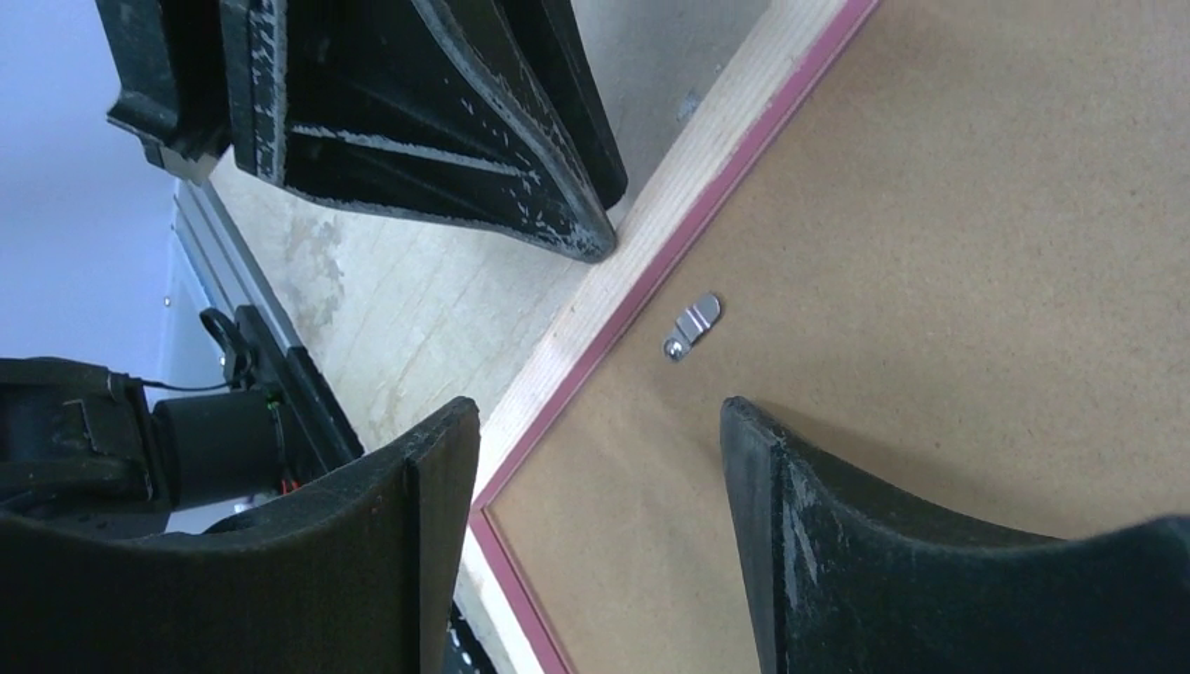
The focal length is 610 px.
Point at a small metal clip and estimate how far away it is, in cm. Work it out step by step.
Location: (700, 315)
Edges: (665, 354), (716, 298)
Span in the image = sqrt((716 - 665)^2 + (354 - 298)^2) = 76 px
Physical span: about 2.2 cm
Distance from the camera = focal length * physical span / span in the image = 610 * 2.2 / 76 = 17.7 cm
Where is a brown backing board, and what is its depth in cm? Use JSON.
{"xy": [939, 256], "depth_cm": 12.6}
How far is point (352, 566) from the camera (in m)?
0.075
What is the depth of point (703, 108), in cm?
14.6
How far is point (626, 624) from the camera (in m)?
0.185
